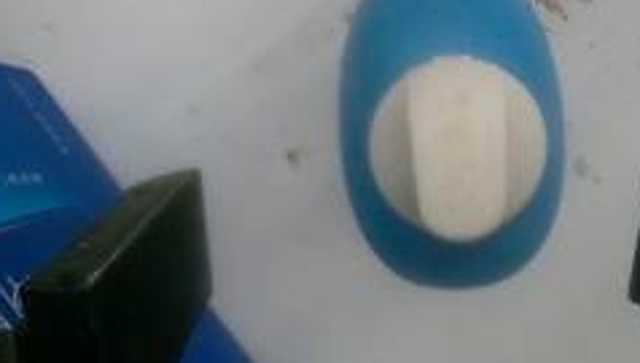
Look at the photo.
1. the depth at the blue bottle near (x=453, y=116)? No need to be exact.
Somewhere near 10 centimeters.
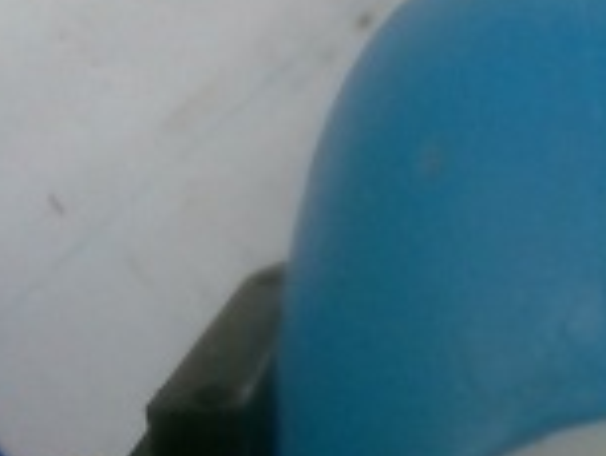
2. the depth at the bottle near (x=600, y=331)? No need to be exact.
Somewhere near 7 centimeters.
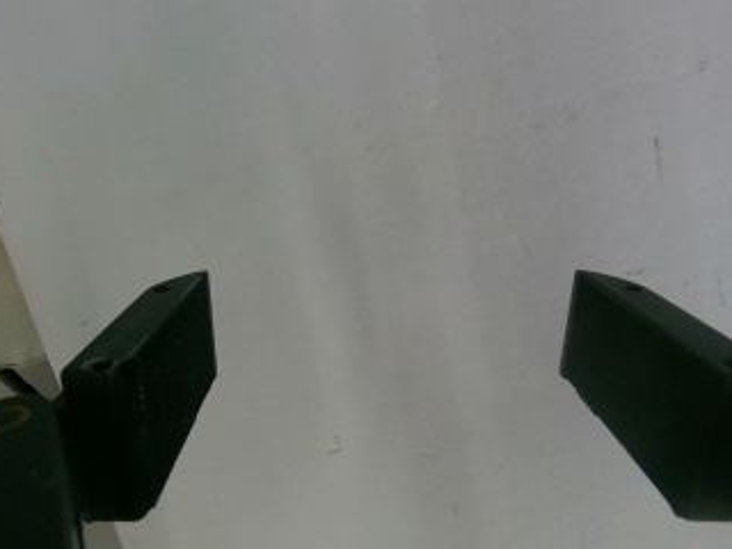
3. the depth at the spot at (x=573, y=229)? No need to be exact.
Somewhere near 18 centimeters.
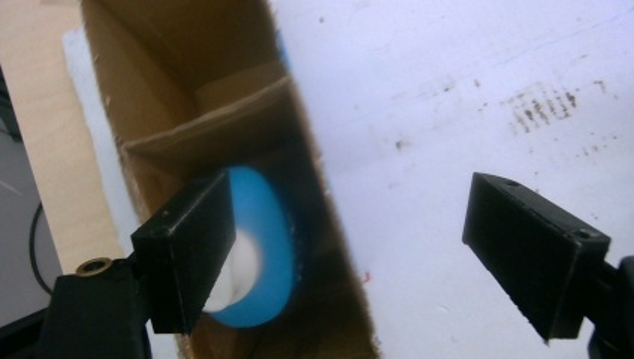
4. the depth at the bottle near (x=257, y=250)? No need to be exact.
Somewhere near 14 centimeters.
